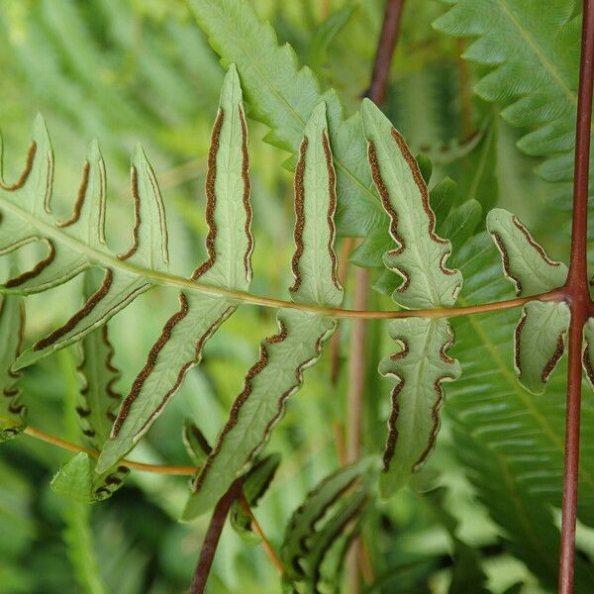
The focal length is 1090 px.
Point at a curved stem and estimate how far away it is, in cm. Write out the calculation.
Position in the image: (96, 453)
Opposite edges: (23, 432), (195, 473)
Size in pixels = √((195 - 23)² + (473 - 432)²) = 177 px
Actual size ≈ 4.7 cm
Depth = focal length × actual size / size in pixels = 1090 × 4.7 / 177 = 28.9 cm
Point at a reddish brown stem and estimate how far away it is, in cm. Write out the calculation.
Position in the image: (214, 537)
Opposite edges: (192, 593), (240, 477)
Size in pixels = √((240 - 192)² + (593 - 477)²) = 126 px
Actual size ≈ 3.4 cm
Depth = focal length × actual size / size in pixels = 1090 × 3.4 / 126 = 29.4 cm
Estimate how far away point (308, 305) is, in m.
0.281
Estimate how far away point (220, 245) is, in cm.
27.9
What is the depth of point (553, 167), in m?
0.316
